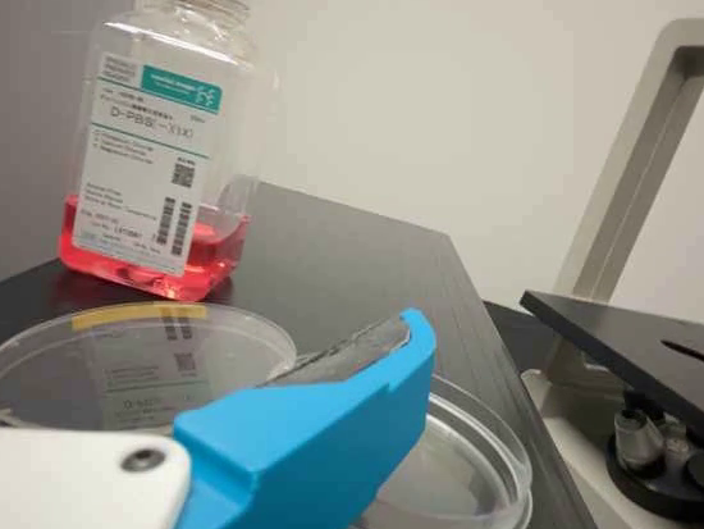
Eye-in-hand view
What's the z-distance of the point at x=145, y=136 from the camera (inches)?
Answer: about 9.6 inches
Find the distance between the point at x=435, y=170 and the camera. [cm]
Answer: about 84.2 centimetres
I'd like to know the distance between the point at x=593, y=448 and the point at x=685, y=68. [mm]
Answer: about 261 millimetres
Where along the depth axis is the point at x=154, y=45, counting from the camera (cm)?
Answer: about 23.0 centimetres
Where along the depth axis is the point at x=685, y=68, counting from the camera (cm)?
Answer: about 38.2 centimetres
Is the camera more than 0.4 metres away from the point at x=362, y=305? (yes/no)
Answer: no
